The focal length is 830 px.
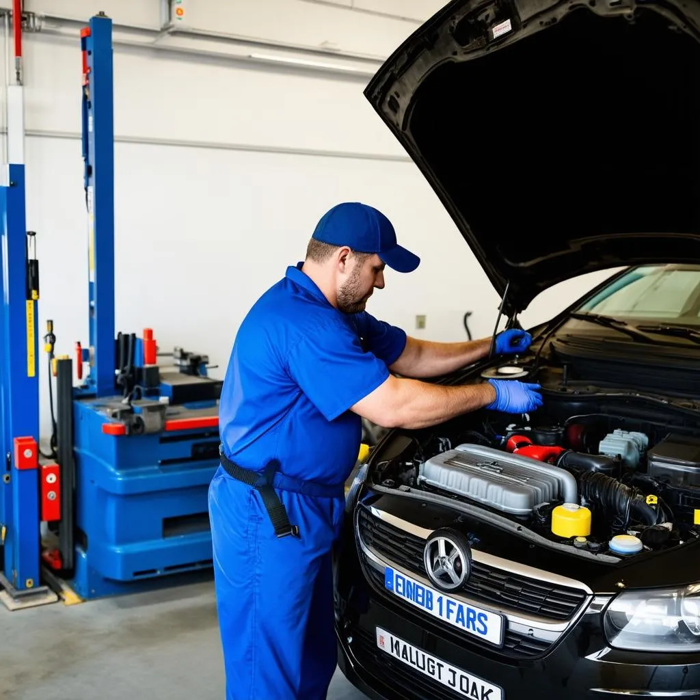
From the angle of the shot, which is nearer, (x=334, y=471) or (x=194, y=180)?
(x=334, y=471)

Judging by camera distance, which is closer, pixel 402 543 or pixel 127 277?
pixel 402 543

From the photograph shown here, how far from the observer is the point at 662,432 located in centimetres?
240

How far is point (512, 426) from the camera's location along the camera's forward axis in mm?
2662

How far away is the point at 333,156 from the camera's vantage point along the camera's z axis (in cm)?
623

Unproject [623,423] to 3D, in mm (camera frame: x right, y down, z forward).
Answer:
(819, 220, 2502)

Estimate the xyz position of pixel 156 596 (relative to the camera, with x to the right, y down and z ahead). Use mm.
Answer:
(-813, 1038, 3512)

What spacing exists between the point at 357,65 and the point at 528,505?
4.81 m

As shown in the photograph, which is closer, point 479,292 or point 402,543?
point 402,543

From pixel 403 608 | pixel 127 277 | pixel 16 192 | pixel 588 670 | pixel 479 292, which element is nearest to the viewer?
pixel 588 670

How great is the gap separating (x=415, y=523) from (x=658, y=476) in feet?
2.03

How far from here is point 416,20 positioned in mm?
6461

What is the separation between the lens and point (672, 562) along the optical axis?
69.4 inches

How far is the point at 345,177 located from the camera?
20.7ft

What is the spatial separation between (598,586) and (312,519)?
76cm

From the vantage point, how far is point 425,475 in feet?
7.54

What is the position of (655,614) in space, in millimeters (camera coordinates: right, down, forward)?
(621, 536, 1692)

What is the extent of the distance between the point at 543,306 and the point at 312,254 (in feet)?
18.6

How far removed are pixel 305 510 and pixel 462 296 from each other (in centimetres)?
515

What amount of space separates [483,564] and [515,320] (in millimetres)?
1347

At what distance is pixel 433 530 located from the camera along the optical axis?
2.03 meters

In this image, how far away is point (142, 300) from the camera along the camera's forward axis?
5477 mm

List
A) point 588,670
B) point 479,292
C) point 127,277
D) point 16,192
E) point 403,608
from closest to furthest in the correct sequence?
point 588,670
point 403,608
point 16,192
point 127,277
point 479,292
